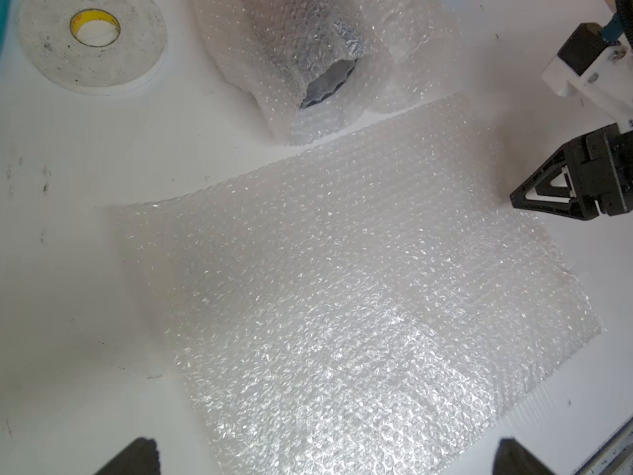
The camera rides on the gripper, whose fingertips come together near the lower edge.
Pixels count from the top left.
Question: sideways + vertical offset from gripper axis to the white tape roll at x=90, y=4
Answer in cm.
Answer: Left 22.3 centimeters and up 14.9 centimeters

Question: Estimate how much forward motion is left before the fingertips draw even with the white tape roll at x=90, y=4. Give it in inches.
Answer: Roughly 12.8 inches

